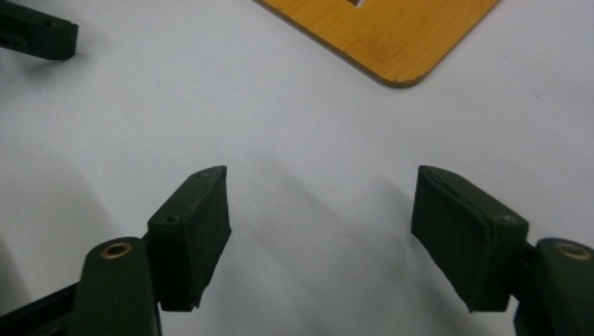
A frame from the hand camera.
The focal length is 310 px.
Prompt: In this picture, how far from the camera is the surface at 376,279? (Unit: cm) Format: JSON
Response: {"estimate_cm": 10.5}

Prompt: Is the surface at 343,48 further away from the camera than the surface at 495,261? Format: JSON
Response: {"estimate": true}

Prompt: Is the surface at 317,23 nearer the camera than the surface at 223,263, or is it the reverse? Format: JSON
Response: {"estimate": "surface at 223,263"}

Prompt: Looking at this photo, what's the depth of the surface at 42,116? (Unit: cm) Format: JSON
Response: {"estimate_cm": 15.1}

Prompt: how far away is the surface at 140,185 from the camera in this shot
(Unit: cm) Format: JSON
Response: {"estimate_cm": 13.0}

